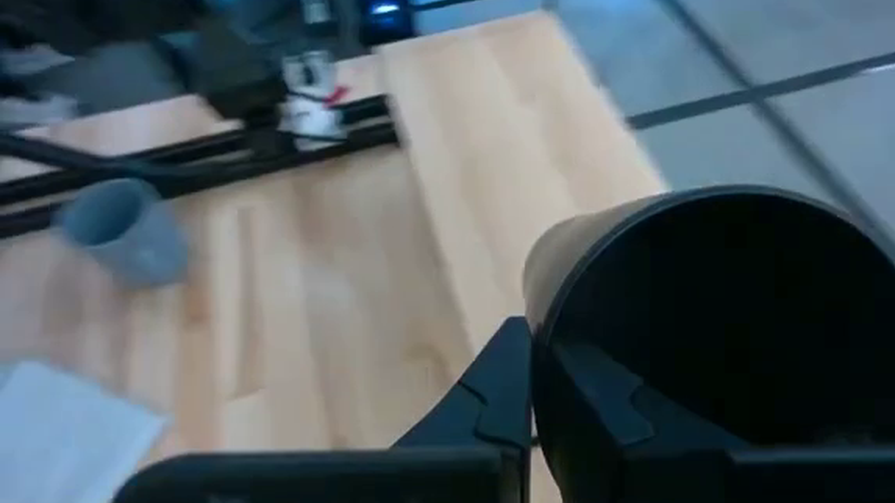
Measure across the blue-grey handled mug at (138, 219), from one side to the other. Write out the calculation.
Real size: about 8.8 cm
Opposite edges: (105, 267), (157, 193)
Size in pixels = sqrt((157 - 105)^2 + (267 - 193)^2) = 90 px
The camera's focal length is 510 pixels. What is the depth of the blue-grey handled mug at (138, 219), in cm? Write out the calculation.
Depth = focal length * real size / size in pixels = 510 * 8.8 / 90 = 49.9 cm
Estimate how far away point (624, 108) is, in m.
1.901
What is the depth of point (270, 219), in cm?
60.0
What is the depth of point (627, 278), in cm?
13.6
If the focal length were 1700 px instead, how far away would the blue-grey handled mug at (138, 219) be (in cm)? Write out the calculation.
Depth = focal length * real size / size in pixels = 1700 * 8.8 / 90 = 166.2 cm
